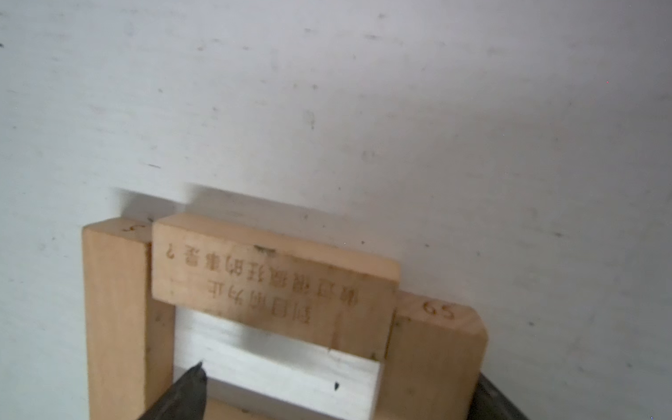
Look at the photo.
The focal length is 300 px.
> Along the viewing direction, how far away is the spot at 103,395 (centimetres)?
approximately 9.2 centimetres
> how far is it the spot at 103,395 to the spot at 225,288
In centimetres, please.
approximately 6.2 centimetres
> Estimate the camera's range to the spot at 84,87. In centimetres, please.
approximately 8.8 centimetres
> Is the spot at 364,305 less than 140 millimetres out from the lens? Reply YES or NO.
YES
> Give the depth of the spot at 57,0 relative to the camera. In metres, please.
approximately 0.084 metres
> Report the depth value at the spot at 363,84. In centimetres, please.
approximately 7.9 centimetres
